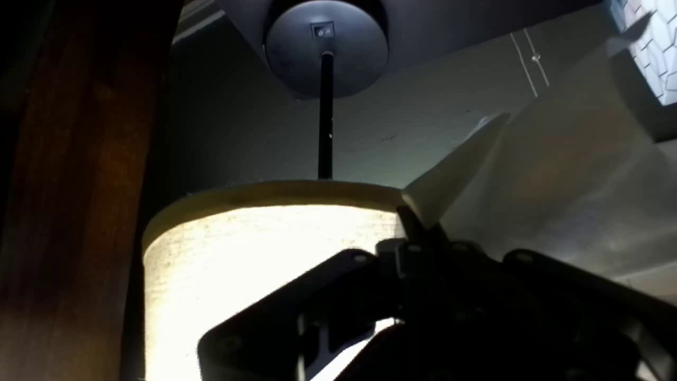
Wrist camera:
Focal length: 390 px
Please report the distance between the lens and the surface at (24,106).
0.307 m
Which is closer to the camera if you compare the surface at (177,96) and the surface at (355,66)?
the surface at (355,66)
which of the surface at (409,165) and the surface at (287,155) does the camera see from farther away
the surface at (287,155)
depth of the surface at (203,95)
0.826 m
